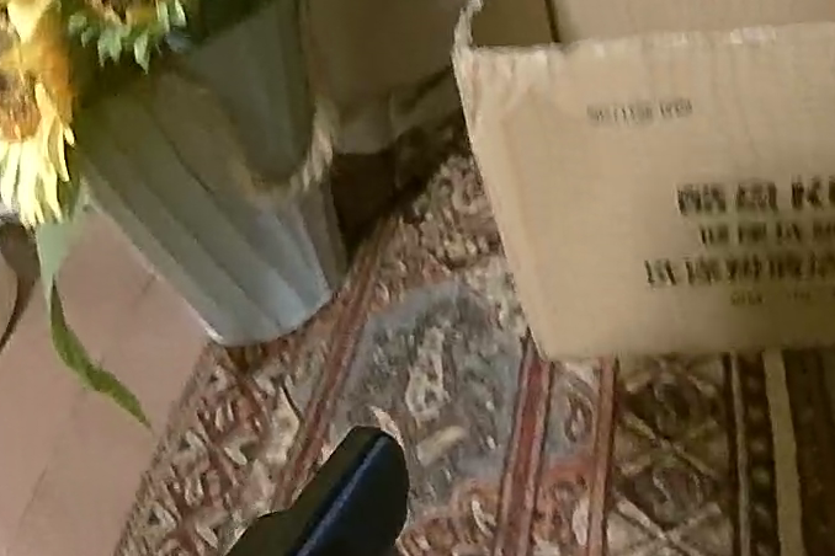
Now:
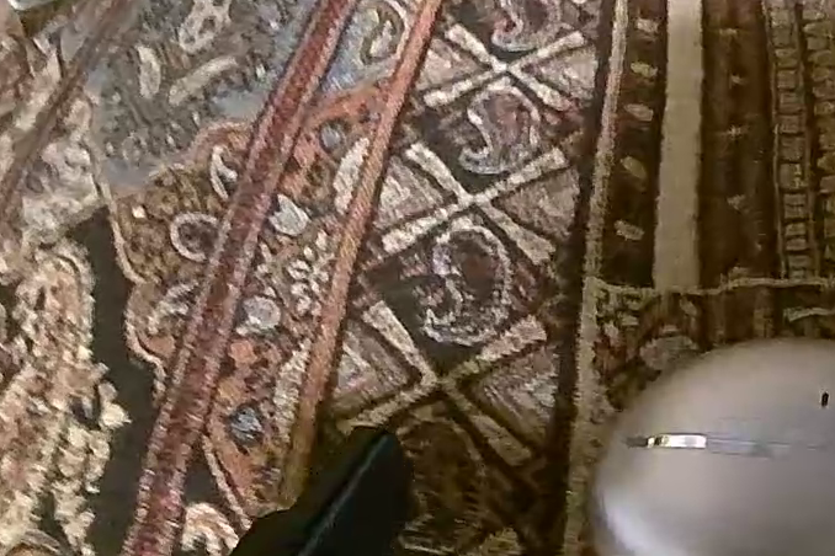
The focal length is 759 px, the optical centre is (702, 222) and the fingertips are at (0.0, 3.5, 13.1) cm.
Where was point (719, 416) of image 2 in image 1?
out of view
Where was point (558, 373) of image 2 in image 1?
out of view
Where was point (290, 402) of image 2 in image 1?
out of view
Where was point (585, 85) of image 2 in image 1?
[724, 458]
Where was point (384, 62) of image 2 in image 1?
[585, 440]
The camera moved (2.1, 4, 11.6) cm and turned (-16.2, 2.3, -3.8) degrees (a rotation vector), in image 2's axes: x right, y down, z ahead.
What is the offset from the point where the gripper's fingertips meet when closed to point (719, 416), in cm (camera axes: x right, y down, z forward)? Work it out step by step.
Same point in image 1: out of view, so can't triangulate
Estimated depth ≈ 10.1 cm
Right of the camera = (x − centre x) × depth ÷ focal length = (719 − 702) × 10.1 ÷ 759 = 0.2 cm
Down from the camera = (y − centre y) × depth ÷ focal length = (416 − 222) × 10.1 ÷ 759 = 2.6 cm
Offset = (right, down, depth) − fingertips = (0.2, 2.6, 10.1) − (0.0, 3.5, 13.1) = (0.2, -0.9, -3.0) cm
Between the fingers? maybe
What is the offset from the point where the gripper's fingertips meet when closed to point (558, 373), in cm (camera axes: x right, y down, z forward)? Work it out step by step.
Same point in image 1: out of view, so can't triangulate
Estimated depth ≈ 13.2 cm
Right of the camera = (x − centre x) × depth ÷ focal length = (558 − 702) × 13.2 ÷ 759 = -2.5 cm
Down from the camera = (y − centre y) × depth ÷ focal length = (373 − 222) × 13.2 ÷ 759 = 2.6 cm
Offset = (right, down, depth) − fingertips = (-2.5, 2.6, 13.2) − (0.0, 3.5, 13.1) = (-2.5, -0.9, 0.1) cm
Between the fingers? maybe
